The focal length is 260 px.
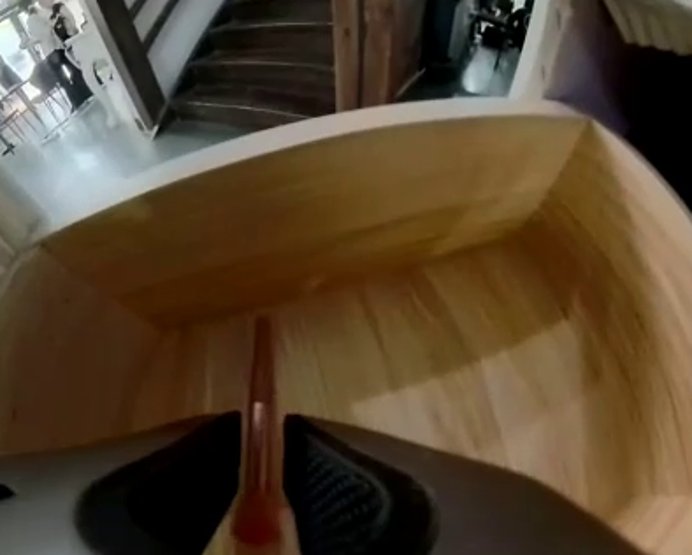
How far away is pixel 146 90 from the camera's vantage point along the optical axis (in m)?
1.08

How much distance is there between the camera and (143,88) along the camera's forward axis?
1.06 metres

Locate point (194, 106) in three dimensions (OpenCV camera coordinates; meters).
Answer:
(-0.826, -1.037, 1.223)

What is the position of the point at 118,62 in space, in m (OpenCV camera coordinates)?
(-1.109, -1.206, 0.836)

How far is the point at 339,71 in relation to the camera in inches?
28.27

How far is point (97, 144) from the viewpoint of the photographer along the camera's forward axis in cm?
128.8

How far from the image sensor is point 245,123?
1.23 metres

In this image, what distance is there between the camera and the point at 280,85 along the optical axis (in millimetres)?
1215

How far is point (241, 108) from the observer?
1.17m

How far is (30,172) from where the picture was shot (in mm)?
1154

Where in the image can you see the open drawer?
[494, 345]
